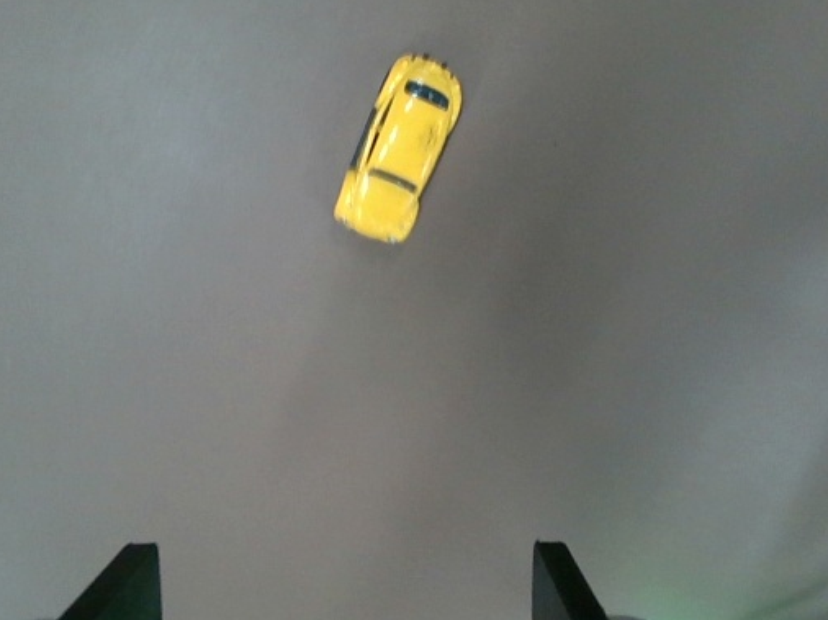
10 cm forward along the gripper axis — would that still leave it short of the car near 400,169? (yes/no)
Yes
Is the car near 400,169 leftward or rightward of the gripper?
right
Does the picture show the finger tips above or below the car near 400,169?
Below
